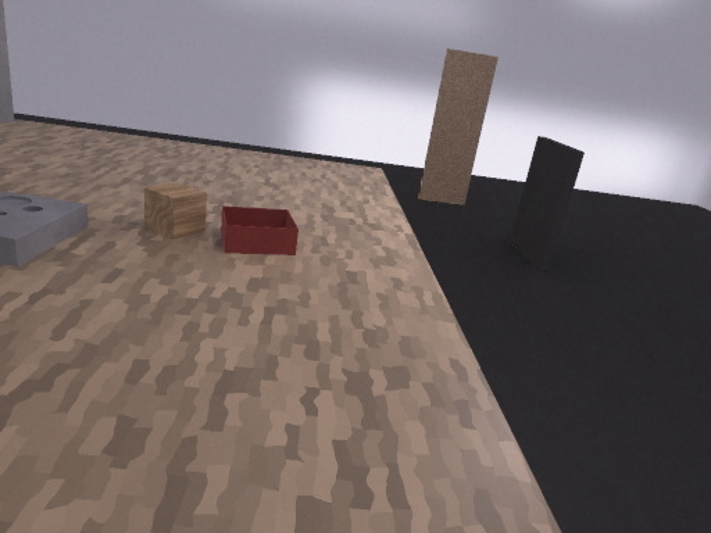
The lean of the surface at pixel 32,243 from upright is 0 deg.
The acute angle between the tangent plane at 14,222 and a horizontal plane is 0 deg.
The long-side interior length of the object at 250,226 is 0.103 m.
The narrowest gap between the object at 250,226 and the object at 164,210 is 0.024 m.
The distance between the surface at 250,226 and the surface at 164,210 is 0.136 m.
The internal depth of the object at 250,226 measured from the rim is 0.041 m.
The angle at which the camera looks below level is 22 deg.
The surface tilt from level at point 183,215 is 90 deg.
